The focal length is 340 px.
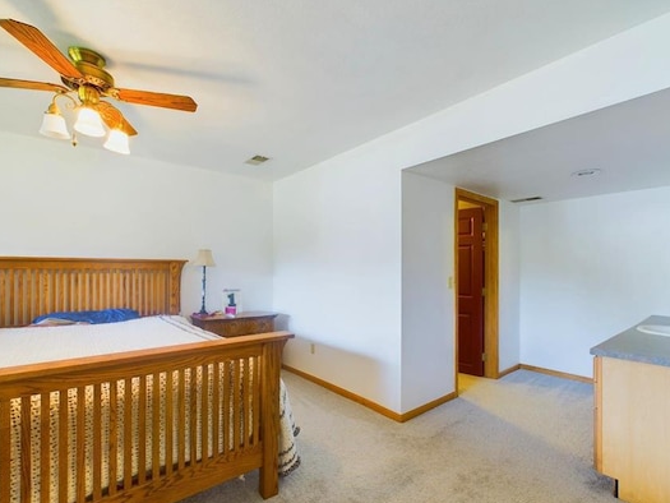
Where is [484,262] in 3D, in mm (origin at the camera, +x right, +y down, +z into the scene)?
(1686, 130, 3809)

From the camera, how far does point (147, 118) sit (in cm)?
261

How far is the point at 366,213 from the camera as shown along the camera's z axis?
3.05 meters

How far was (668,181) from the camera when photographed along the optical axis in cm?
297

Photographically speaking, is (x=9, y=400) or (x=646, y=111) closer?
(x=9, y=400)

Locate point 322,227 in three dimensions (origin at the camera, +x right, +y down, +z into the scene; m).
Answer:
(-0.13, -0.24, 3.59)

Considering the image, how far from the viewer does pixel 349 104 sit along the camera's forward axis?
231 centimetres

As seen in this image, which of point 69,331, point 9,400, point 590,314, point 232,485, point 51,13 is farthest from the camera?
point 590,314

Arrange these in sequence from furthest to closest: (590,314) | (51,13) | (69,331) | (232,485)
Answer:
(590,314), (69,331), (232,485), (51,13)

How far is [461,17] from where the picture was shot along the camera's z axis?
4.97ft

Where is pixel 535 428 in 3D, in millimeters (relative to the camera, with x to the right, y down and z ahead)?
(1530, 1351, 2522)

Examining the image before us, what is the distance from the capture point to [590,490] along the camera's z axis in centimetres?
179

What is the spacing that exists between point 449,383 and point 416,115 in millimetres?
2330

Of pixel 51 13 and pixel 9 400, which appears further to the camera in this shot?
pixel 51 13

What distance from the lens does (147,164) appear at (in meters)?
3.60

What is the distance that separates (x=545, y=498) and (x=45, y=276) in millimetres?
3997

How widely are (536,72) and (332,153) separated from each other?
1.83m

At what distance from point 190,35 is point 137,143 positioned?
183 centimetres

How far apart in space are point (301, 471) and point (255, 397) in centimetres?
63

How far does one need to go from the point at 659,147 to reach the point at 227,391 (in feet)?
9.84

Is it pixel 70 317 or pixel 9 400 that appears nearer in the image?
pixel 9 400

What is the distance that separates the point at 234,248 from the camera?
411cm

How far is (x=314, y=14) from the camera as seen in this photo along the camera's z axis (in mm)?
1524
